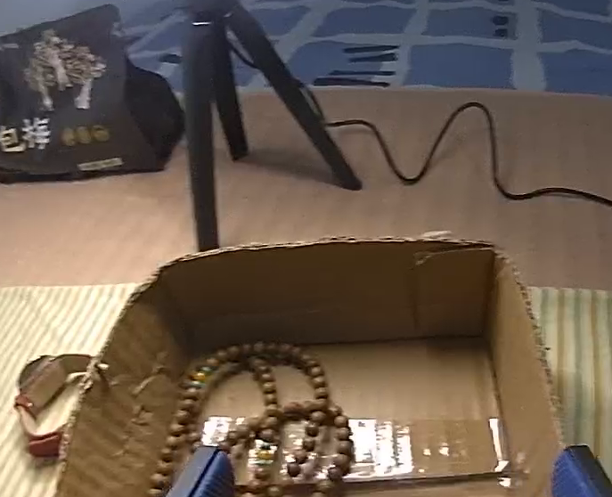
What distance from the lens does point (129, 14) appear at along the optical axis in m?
0.98

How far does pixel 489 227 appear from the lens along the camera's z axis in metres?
0.32

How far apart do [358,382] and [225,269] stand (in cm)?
7.9

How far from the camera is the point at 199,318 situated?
0.26m

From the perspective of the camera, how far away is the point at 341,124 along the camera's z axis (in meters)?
0.44

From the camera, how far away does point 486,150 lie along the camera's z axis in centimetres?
37.9

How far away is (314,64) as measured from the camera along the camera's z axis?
57.9 centimetres

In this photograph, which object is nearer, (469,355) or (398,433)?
(398,433)

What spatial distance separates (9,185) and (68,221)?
13.9 cm

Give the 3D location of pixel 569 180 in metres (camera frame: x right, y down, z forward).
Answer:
(0.176, -0.050, 0.340)

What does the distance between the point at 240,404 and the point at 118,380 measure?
5.8 cm

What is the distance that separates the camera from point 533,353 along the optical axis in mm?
178

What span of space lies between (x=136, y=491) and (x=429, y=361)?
0.474ft

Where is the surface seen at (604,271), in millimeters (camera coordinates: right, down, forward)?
(166, 10, 275)

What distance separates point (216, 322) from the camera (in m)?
0.26

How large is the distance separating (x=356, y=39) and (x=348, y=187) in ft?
1.06

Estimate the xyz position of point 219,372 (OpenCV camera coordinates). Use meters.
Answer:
(-0.043, 0.059, 0.261)

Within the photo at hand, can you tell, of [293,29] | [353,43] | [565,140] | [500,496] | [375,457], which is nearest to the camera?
[500,496]

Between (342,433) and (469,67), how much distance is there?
42.7cm

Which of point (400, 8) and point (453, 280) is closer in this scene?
point (453, 280)

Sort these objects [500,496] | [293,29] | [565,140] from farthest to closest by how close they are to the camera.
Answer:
[293,29]
[565,140]
[500,496]

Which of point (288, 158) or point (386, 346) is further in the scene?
point (288, 158)

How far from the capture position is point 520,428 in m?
0.19
